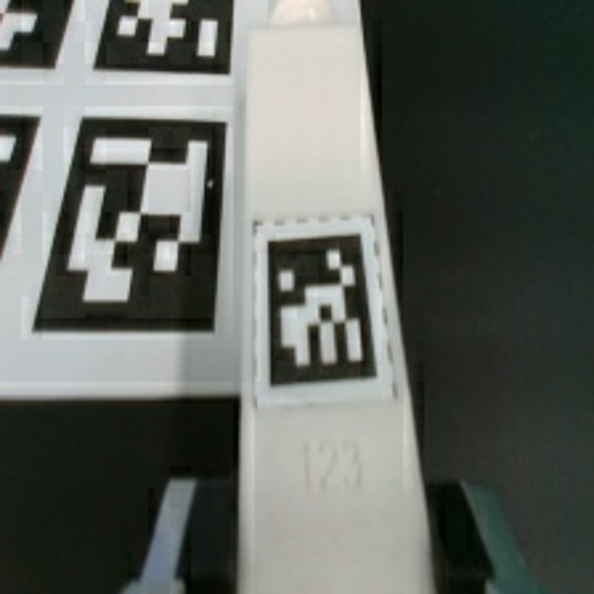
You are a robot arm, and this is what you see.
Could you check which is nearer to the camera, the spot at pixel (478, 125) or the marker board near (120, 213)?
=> The marker board near (120, 213)
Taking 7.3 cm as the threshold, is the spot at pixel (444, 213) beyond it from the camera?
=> Yes
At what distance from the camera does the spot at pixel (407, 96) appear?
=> 15.2 cm
